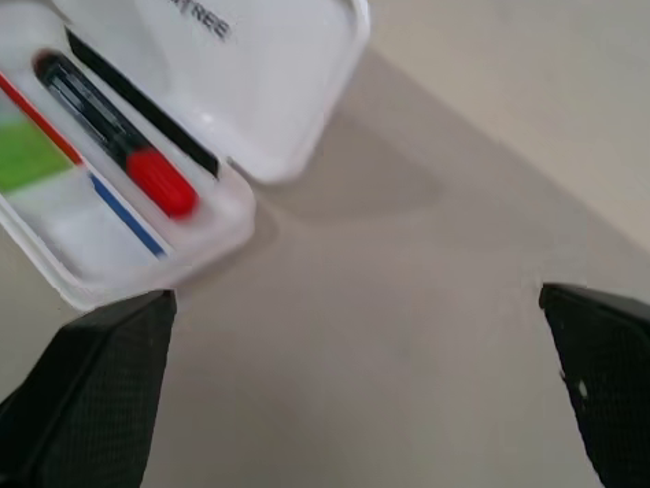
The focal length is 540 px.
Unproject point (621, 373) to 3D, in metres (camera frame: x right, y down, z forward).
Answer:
(0.042, 0.019, 0.077)

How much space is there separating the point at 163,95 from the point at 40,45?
3.18 inches

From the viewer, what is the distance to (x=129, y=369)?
78 mm

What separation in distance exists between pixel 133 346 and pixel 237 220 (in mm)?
169

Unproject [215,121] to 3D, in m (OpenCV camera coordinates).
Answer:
(-0.053, -0.060, 0.266)

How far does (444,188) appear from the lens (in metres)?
0.31

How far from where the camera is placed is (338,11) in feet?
0.70

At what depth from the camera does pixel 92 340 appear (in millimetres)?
70

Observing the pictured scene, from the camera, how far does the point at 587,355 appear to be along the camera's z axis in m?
0.09

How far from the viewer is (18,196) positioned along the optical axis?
0.734 ft

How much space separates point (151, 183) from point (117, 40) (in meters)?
0.10

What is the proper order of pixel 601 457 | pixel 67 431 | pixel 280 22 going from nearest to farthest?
pixel 67 431 → pixel 601 457 → pixel 280 22

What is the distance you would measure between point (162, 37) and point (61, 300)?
0.465ft

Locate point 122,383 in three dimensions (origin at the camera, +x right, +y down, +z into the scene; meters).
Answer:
(-0.028, 0.020, 0.075)

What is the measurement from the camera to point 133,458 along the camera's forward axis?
7.8cm

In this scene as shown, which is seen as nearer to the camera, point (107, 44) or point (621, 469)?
point (621, 469)

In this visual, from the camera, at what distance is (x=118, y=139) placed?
0.836ft

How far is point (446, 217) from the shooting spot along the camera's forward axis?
29.6 centimetres

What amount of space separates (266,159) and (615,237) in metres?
0.21

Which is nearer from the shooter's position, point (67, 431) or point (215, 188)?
point (67, 431)

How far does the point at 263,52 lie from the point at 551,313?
182 mm

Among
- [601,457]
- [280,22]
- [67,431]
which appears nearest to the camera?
[67,431]

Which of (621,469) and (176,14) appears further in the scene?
(176,14)
